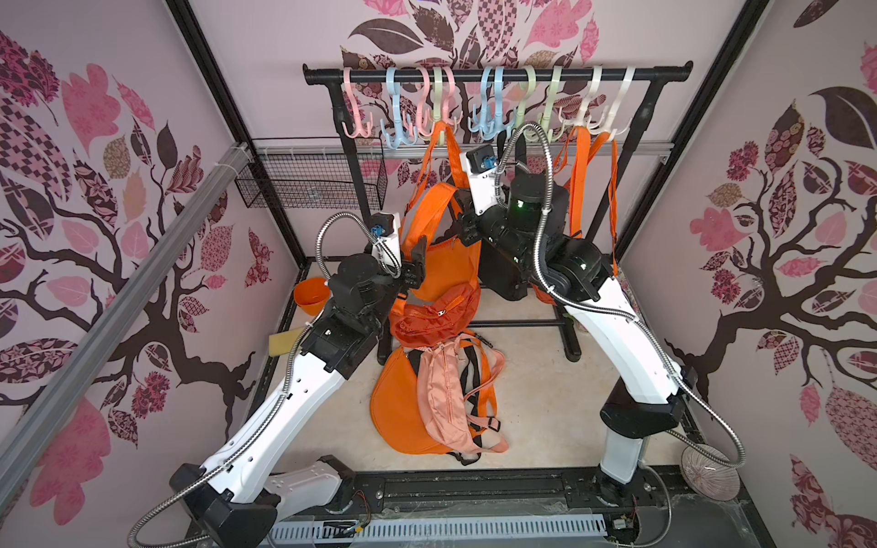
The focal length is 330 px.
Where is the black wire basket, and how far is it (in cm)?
(356, 181), 71.6 cm
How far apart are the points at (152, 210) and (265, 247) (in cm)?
39.8
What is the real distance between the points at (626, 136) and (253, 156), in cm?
92.8
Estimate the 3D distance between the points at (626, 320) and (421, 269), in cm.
32.4
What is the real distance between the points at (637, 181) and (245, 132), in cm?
117.1
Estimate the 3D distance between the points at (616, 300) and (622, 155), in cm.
40.5
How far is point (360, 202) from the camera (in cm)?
76.1
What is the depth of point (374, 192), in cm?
85.4
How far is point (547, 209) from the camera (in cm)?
38.5
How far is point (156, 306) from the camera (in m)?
0.659
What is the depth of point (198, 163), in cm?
75.7
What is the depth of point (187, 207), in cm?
71.3
